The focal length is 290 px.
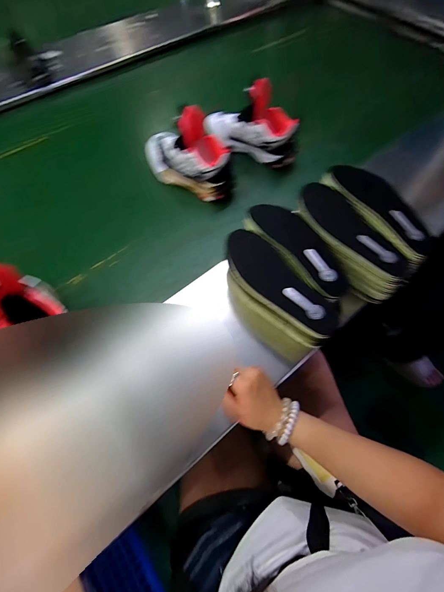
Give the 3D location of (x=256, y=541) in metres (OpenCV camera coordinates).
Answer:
(0.047, 0.331, 0.395)

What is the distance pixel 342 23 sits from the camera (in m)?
0.994

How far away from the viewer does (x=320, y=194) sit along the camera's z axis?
0.521 meters

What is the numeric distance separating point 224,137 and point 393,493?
0.771m

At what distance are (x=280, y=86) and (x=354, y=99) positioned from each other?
0.318 metres

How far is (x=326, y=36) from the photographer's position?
99.9 cm

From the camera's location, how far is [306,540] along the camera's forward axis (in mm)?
374

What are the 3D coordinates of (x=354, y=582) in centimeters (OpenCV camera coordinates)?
(11.3, 24.4, 25.0)

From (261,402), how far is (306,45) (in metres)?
1.216

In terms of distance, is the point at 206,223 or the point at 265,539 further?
the point at 206,223

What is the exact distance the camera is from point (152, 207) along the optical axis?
0.692 m

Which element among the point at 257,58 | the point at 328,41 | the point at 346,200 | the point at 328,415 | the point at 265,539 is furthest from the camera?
the point at 257,58

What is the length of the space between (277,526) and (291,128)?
2.361 ft

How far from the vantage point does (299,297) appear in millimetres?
435

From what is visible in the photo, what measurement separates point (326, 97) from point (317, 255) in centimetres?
88.3

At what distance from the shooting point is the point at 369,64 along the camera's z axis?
3.061 ft

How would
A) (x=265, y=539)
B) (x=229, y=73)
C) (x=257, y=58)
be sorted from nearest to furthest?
(x=265, y=539), (x=257, y=58), (x=229, y=73)

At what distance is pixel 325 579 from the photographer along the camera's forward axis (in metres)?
0.266

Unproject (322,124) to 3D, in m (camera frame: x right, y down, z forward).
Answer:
(0.377, -0.648, 1.082)

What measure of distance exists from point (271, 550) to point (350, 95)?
123.3 centimetres

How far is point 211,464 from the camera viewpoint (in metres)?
0.533

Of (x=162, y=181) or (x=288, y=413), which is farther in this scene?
(x=162, y=181)

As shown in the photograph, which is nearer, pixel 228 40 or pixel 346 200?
pixel 346 200
